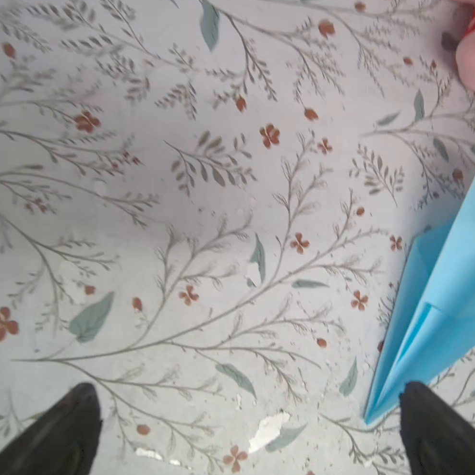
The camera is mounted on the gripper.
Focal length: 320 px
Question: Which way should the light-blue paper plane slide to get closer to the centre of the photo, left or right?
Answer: left

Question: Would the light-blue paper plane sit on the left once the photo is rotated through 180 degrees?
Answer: yes

